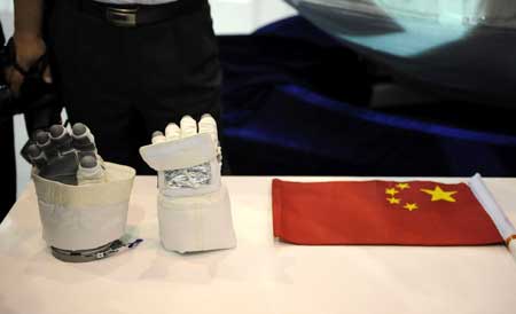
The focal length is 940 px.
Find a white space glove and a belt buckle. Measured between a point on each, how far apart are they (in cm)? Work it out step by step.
White space glove: pixel (190, 187), depth ≈ 168.4 cm
Belt buckle: pixel (122, 16), depth ≈ 206.8 cm
Gap across the image ≈ 40.3 cm
Depth gap = 206.8 − 168.4 = 38.4 cm
Total distance = √(gap across the image² + depth gap²) = √(40.3² + 38.4²) = 55.7 cm
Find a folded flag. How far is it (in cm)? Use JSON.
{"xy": [380, 213], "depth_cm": 185.9}
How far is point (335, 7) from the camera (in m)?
2.583
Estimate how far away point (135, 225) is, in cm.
185.1
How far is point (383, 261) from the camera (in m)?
1.739
